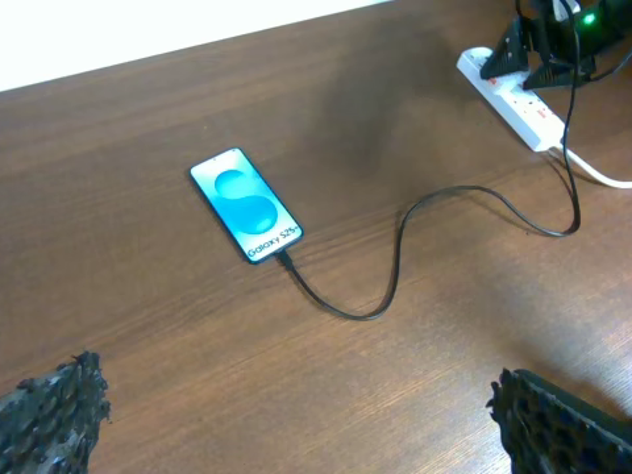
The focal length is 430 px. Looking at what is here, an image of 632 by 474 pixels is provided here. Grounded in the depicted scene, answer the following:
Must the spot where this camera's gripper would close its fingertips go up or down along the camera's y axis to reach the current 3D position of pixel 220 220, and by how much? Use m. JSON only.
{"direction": "up", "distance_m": 0.054}

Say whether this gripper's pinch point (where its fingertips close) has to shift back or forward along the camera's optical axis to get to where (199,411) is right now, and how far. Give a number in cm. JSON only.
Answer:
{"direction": "forward", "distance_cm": 31.8}

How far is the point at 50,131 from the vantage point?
1.807ft

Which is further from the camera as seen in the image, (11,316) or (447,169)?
(447,169)

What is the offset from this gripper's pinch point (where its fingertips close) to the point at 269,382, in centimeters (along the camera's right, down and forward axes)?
(-4.5, 11.5, 34.0)

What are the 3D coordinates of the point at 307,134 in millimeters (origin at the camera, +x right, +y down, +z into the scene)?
(-12, -144, 602)

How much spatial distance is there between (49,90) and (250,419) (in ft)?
1.701

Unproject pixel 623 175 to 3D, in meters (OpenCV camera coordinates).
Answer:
(0.461, -0.092, 0.645)

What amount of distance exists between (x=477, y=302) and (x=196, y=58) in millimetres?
531

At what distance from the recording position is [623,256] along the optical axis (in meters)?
0.571

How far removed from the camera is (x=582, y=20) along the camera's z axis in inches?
20.37

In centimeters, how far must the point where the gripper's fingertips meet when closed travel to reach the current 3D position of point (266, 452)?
35.5

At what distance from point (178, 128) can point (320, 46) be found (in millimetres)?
280

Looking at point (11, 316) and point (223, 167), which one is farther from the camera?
point (223, 167)

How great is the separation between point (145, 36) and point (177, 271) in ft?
1.198

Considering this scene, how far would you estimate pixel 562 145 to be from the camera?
64.5 centimetres

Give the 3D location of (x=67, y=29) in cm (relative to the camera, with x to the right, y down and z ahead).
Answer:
(-32.7, -27.3, 55.2)

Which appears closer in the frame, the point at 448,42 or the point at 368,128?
the point at 368,128

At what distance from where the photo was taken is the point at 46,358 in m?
0.419

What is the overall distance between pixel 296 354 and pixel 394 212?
0.224 m

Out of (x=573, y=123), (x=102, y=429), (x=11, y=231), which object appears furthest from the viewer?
(x=573, y=123)

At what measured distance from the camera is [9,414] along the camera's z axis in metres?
0.069

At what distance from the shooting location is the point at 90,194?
0.513 meters

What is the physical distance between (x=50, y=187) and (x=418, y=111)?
517 millimetres

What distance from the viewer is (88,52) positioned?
23.19 inches

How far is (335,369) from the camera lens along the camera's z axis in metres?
0.450

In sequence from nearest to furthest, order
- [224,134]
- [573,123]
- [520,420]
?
[520,420]
[224,134]
[573,123]
